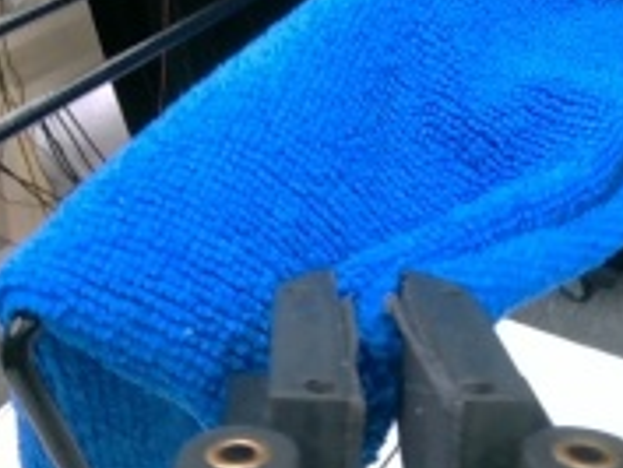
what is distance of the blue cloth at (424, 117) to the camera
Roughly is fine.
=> 0.14 meters.
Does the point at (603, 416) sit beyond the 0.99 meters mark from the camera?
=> No.
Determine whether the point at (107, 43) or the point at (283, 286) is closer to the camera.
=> The point at (283, 286).
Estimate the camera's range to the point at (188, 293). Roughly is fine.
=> 0.10 meters.
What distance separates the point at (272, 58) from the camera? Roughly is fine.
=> 0.14 meters.
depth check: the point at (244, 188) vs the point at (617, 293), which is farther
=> The point at (617, 293).
